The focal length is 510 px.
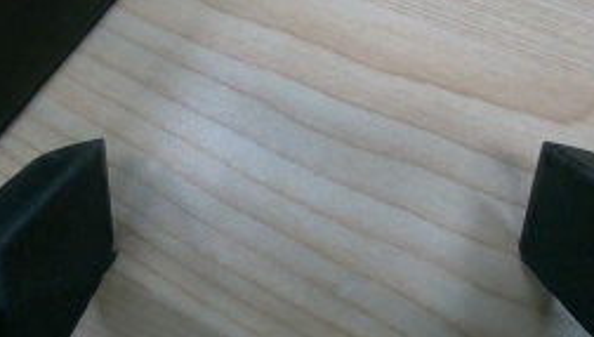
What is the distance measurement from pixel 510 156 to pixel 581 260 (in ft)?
0.126

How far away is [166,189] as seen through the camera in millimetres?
106

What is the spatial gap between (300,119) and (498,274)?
0.051 m

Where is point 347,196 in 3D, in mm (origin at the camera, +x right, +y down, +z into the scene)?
(10, 6, 108)

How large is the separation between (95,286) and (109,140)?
3.4 centimetres

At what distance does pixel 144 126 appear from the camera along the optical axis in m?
0.113

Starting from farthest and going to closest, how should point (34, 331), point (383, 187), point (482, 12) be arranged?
point (482, 12) → point (383, 187) → point (34, 331)

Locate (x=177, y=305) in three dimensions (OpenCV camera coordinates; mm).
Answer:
(-23, 26, 97)

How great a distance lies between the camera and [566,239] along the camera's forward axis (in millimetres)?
82

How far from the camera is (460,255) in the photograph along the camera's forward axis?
0.340ft

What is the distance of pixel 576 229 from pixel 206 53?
8.5 cm

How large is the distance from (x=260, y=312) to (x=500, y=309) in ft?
0.148

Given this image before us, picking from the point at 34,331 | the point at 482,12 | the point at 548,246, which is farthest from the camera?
the point at 482,12

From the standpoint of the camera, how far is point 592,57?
0.126 metres

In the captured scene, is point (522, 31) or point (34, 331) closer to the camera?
point (34, 331)

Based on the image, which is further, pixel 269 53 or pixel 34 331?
pixel 269 53

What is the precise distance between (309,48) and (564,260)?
71mm

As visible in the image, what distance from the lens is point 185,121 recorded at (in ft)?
0.372

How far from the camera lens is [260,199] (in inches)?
4.20

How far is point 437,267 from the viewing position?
0.103 m

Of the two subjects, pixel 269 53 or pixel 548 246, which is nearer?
pixel 548 246

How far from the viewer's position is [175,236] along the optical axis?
0.335 feet

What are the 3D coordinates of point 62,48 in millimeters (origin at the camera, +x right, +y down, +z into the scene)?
(-54, -28, 114)
